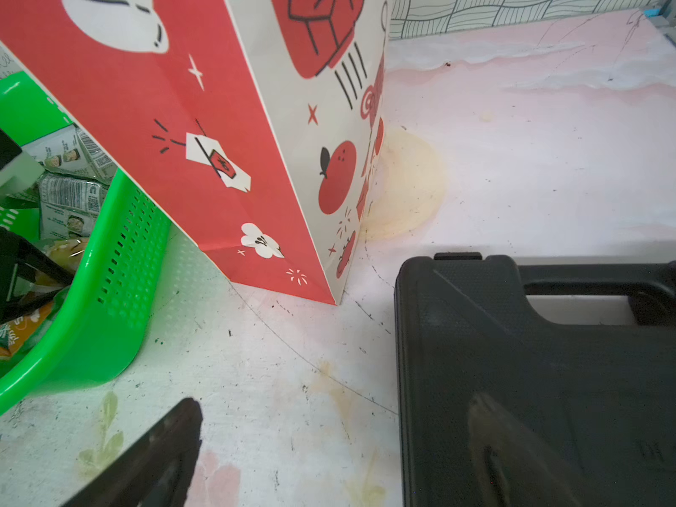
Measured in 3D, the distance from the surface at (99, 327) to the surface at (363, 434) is 18.9 cm.
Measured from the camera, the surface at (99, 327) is 18.5 cm away.
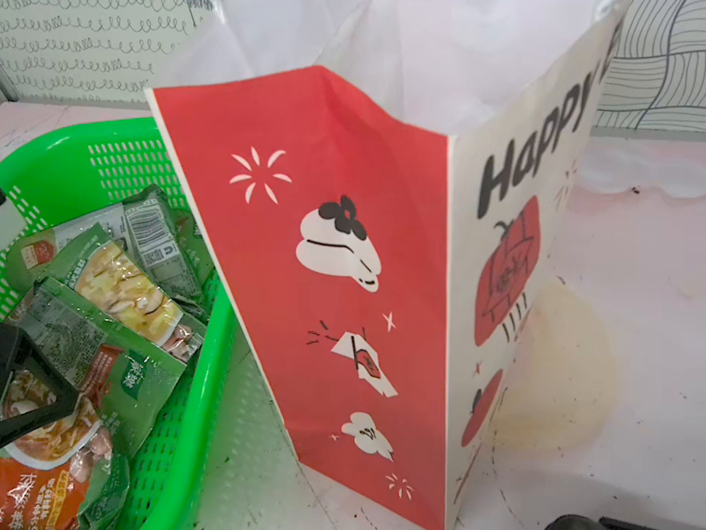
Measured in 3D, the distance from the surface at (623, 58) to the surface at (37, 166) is 58.1 cm.
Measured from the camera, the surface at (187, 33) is 60.6 cm away.
